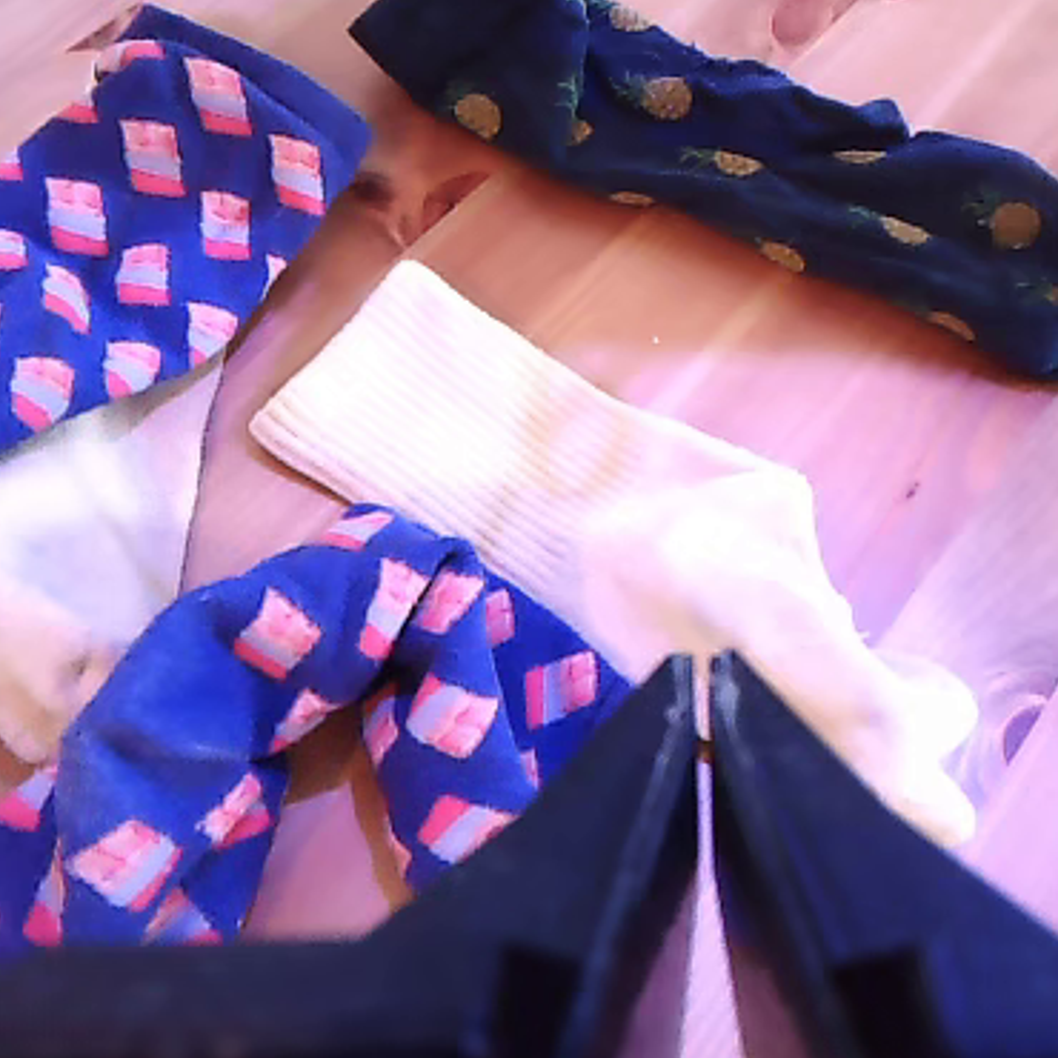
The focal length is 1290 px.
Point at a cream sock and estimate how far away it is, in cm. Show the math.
Pixel: (661, 539)
Edges: (319, 357), (974, 720)
Span in pixels = √((974 - 319)² + (720 - 357)²) = 749 px
Real span ≈ 20.7 cm
Depth = focal length · real span / span in pixels = 1290 · 20.7 / 749 = 35.7 cm
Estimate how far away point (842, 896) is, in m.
0.084
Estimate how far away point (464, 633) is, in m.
0.283
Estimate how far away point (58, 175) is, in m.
0.368
